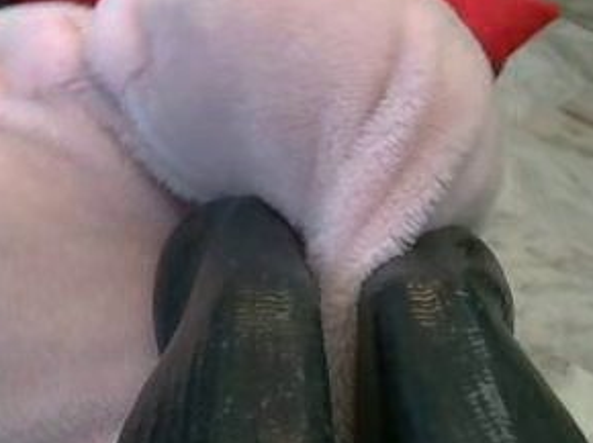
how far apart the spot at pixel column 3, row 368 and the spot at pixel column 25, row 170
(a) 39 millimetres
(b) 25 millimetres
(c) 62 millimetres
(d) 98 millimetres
b
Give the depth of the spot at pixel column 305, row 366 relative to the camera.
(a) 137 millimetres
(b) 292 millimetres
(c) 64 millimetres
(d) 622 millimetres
c
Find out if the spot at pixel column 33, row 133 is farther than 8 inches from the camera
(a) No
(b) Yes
a
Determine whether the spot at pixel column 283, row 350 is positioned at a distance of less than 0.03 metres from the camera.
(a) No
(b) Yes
a
